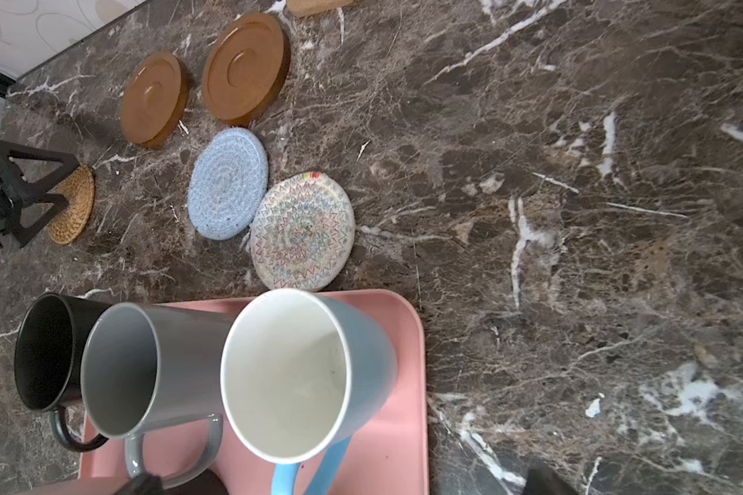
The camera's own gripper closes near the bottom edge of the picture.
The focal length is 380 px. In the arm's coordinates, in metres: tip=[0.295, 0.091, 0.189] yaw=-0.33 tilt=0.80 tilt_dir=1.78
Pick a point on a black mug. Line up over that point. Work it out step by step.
Black mug: at (45, 368)
Going straight down, the gripper lands at: (465, 408)
Gap right in the image ≈ -0.336 m
Gap up in the image ≈ 0.023 m
Image right, in the arm's axes = (cos(yaw), sin(yaw)) = (cos(-0.33), sin(-0.33)) = (0.946, -0.324)
Image up, in the arm's axes = (-sin(yaw), cos(yaw)) = (0.324, 0.946)
Move = gap right × image right + gap up × image up = -0.336 × (0.946, -0.324) + 0.023 × (0.324, 0.946) = (-0.310, 0.131) m
Target = tip + move = (0.295, 0.091) + (-0.310, 0.131) = (-0.015, 0.222) m
Distance to move = √((-0.310)² + 0.131²) = 0.337 m
Lined up to begin with (within 0.02 m)? 0.337 ≥ 0.02, so no
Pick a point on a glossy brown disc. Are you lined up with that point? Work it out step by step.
Glossy brown disc: at (246, 68)
Going straight down, the gripper lands at: (465, 408)
Gap right in the image ≈ -0.195 m
Gap up in the image ≈ 0.304 m
Image right, in the arm's axes = (cos(yaw), sin(yaw)) = (cos(-0.33), sin(-0.33)) = (0.946, -0.324)
Image up, in the arm's axes = (-sin(yaw), cos(yaw)) = (0.324, 0.946)
Move = gap right × image right + gap up × image up = -0.195 × (0.946, -0.324) + 0.304 × (0.324, 0.946) = (-0.086, 0.351) m
Target = tip + move = (0.295, 0.091) + (-0.086, 0.351) = (0.209, 0.442) m
Distance to move = √((-0.086)² + 0.351²) = 0.361 m
Lined up (within 0.02 m)? 0.361 ≥ 0.02, so no
